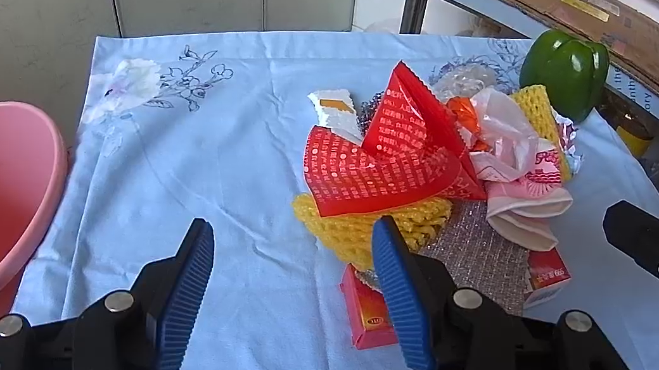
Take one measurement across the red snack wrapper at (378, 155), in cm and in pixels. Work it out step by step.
Actual size ≈ 7.7 cm
Endpoints: (307, 184), (455, 125)
Apparent size = √((455 − 307)² + (184 − 125)²) = 159 px
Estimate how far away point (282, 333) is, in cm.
18.4
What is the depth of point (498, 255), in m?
0.180
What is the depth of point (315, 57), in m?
0.371
